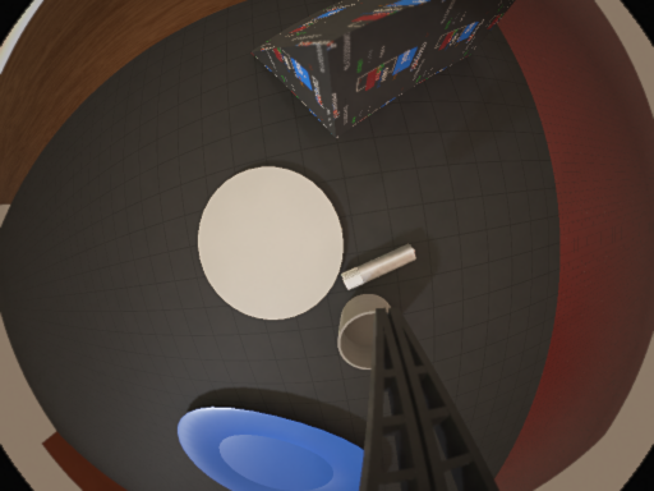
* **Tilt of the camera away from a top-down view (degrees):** 8
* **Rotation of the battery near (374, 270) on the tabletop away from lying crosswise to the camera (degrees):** 25
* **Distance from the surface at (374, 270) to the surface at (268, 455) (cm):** 22
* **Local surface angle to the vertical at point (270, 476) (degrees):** 90
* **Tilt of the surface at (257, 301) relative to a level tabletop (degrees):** 0
